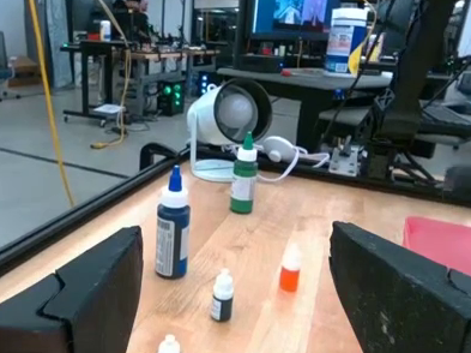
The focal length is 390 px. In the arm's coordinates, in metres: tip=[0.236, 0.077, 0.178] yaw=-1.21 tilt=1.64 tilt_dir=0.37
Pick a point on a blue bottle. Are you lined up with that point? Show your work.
Blue bottle: at (168, 232)
Where the gripper would land if lowered vertically: below the picture
Error right in the picture: about -0.033 m
Error up in the picture: about 0.251 m
Picture right, in the arm's axes = (cos(yaw), sin(yaw)) = (cos(-1.21), sin(-1.21)) = (0.353, -0.936)
Picture up, in the arm's axes = (-sin(yaw), cos(yaw)) = (0.936, 0.353)
Move = error right * picture right + error up * picture up = -0.033 * (0.353, -0.936) + 0.251 * (0.936, 0.353) = (0.223, 0.119) m
New position = tip + move = (0.236, 0.077) + (0.223, 0.119) = (0.459, 0.196) m
Length of the move = sqrt(0.223^2 + 0.119^2) = 0.253 m
Lined up (within 0.02 m)? 0.253 >= 0.02, so no
